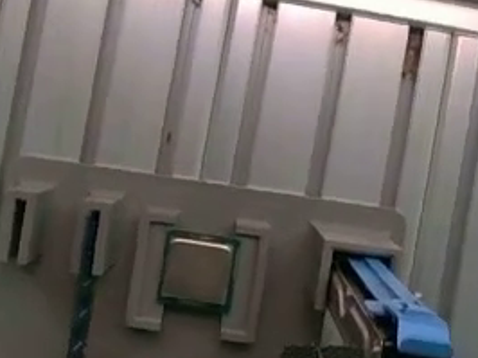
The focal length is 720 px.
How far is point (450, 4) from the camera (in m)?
0.388
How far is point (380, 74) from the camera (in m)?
0.382
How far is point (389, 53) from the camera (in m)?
0.383
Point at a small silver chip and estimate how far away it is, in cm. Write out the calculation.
Position in the image: (196, 259)
Edges: (193, 305), (202, 235)
Span in the image = √((202 − 193)² + (305 − 235)²) = 71 px
Real span ≈ 3.5 cm
Depth = focal length × real span / span in the image = 720 × 3.5 / 71 = 35.5 cm
